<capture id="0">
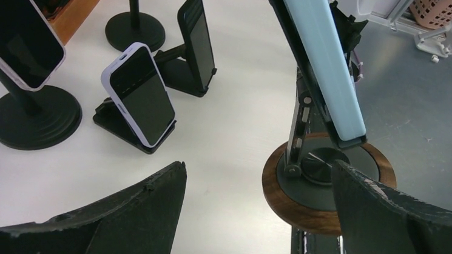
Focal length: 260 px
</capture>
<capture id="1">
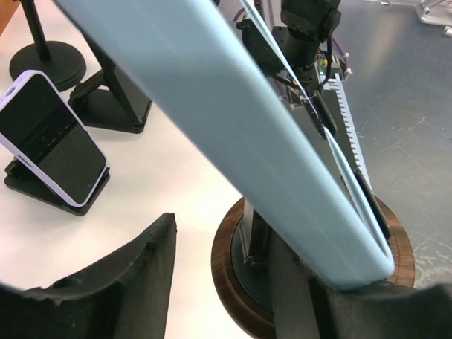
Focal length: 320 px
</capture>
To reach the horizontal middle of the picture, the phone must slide right.
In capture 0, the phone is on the left.
